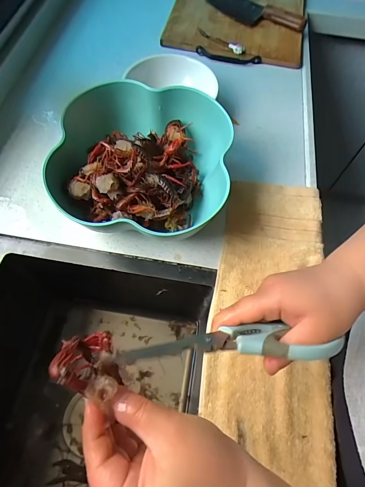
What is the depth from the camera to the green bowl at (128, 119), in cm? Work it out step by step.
Edges: (42, 173), (229, 173)
Physical size across the view ≈ 27.0 cm
Apparent size = 229 − 42 = 187 px
Focal length ≈ 310 px
Distance = focal length × physical size ÷ apparent size = 310 × 27.0 ÷ 187 = 44.8 cm
